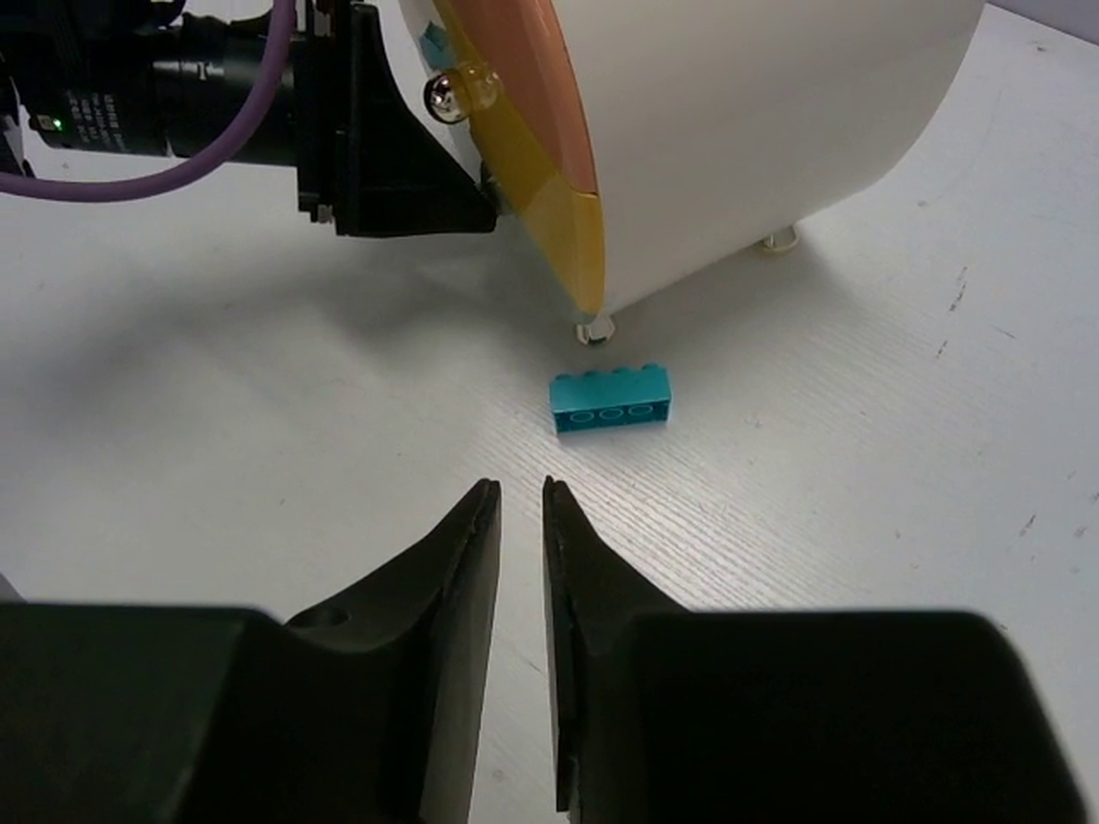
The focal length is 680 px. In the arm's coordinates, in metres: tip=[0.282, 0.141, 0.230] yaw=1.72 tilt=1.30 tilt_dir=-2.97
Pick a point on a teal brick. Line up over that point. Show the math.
Teal brick: at (610, 400)
Where the gripper would land: (575, 621)
Error right in the image ~ 0.021 m
Error up in the image ~ 0.108 m
Image right, in the arm's axes = (cos(yaw), sin(yaw)) = (cos(1.72), sin(1.72)) = (-0.149, 0.989)
Image up, in the arm's axes = (-sin(yaw), cos(yaw)) = (-0.989, -0.149)
Move = error right * image right + error up * image up = 0.021 * (-0.149, 0.989) + 0.108 * (-0.989, -0.149) = (-0.110, 0.005) m
Goal = tip + move = (0.282, 0.141) + (-0.110, 0.005) = (0.172, 0.146) m
Length of the move = sqrt((-0.110)**2 + 0.005**2) = 0.110 m
Lined up to begin with (within 0.02 m)? 0.110 >= 0.02, so no
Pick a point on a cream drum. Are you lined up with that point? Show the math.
Cream drum: at (773, 138)
Where the gripper would land: (575, 621)
Error right in the image ~ 0.084 m
Error up in the image ~ 0.150 m
Image right, in the arm's axes = (cos(yaw), sin(yaw)) = (cos(1.72), sin(1.72)) = (-0.149, 0.989)
Image up, in the arm's axes = (-sin(yaw), cos(yaw)) = (-0.989, -0.149)
Move = error right * image right + error up * image up = 0.084 * (-0.149, 0.989) + 0.150 * (-0.989, -0.149) = (-0.161, 0.061) m
Goal = tip + move = (0.282, 0.141) + (-0.161, 0.061) = (0.121, 0.202) m
Length of the move = sqrt((-0.161)**2 + 0.061**2) = 0.172 m
Lined up (within 0.02 m)? 0.172 >= 0.02, so no
